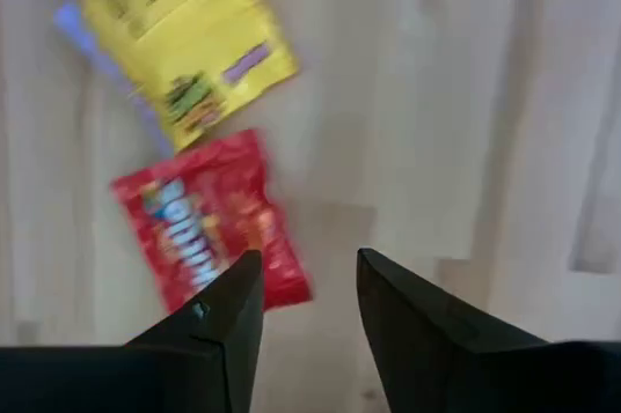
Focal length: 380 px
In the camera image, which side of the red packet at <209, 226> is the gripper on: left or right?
right
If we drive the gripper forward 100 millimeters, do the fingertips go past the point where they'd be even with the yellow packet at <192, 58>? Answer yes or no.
yes
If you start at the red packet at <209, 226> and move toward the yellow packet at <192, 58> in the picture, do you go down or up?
up
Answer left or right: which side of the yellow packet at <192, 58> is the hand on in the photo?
right
